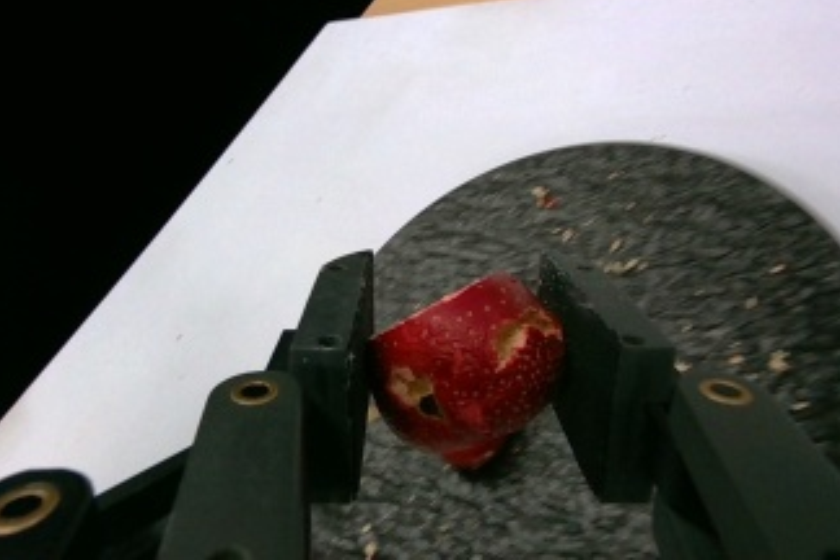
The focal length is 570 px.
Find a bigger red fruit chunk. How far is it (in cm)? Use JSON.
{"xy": [467, 359], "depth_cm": 7.9}
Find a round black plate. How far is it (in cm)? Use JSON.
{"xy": [716, 252], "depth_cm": 18.9}
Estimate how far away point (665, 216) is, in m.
0.207
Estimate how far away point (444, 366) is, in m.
0.080
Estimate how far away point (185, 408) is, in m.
0.340
